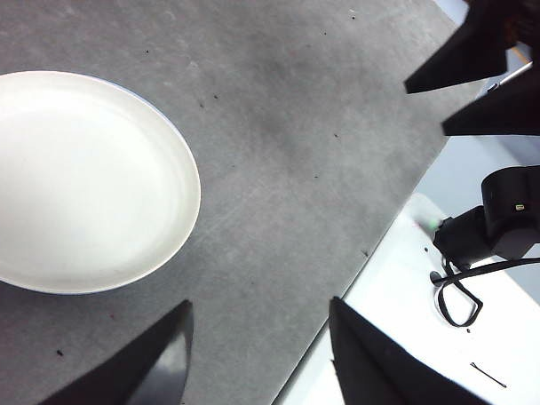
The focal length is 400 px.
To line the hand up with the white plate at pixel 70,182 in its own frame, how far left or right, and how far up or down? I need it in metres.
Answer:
left 0.161 metres, down 0.023 metres
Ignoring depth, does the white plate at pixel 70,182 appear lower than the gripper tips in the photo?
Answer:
no
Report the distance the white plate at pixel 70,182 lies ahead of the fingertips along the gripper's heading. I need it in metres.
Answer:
0.221 metres
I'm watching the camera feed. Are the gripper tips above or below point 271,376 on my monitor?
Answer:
above
